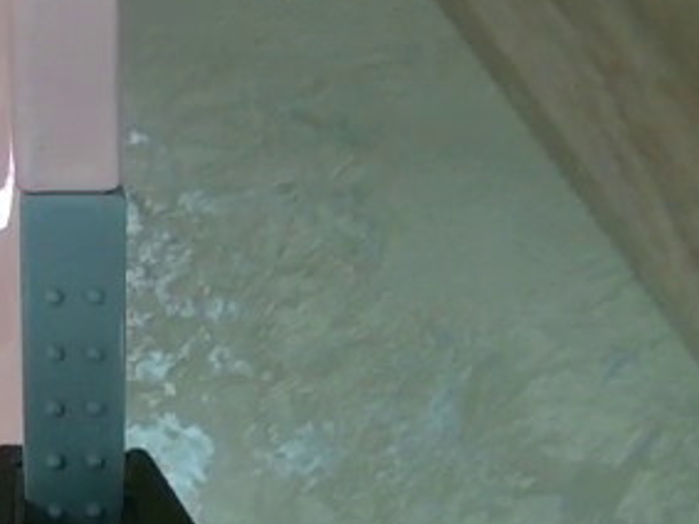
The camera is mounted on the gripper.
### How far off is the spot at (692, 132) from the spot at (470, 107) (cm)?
Approximately 6.1 centimeters.

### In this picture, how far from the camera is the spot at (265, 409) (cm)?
The spot at (265, 409) sits about 29.1 centimeters away.

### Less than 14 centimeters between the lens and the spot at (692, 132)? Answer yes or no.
no

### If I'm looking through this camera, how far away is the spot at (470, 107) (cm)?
29.9 centimeters from the camera.

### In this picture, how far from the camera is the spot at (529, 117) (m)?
I'd estimate 0.302 meters.

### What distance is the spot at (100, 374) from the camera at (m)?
0.100 meters or so.

